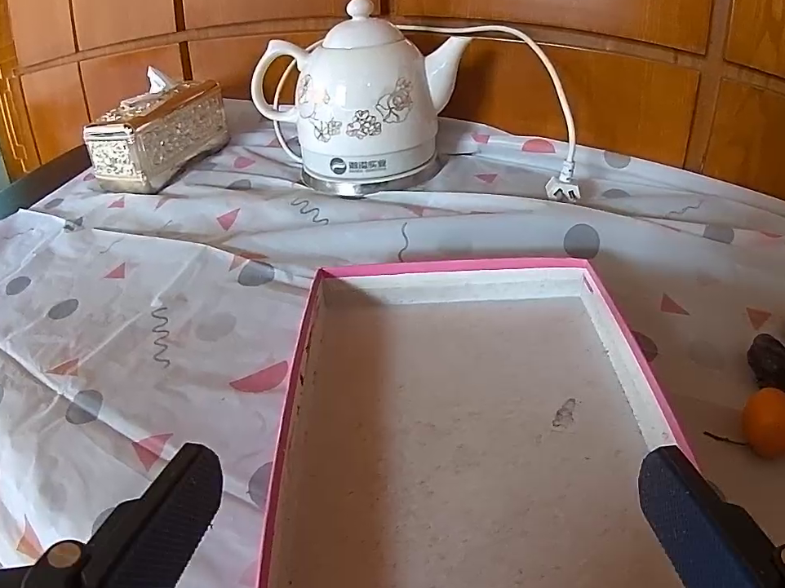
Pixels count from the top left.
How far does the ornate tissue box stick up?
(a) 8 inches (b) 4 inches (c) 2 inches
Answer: b
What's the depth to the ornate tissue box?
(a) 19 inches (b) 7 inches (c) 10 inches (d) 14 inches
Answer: a
